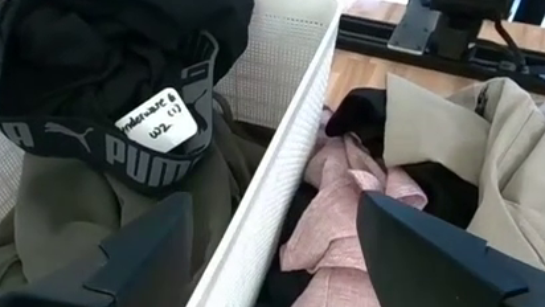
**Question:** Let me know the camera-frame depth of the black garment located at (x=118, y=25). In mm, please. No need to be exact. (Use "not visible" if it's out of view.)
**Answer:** 283

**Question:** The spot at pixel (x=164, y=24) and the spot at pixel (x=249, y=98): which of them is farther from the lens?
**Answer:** spot at pixel (x=249, y=98)

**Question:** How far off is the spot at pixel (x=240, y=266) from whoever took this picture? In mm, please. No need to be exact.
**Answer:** 241

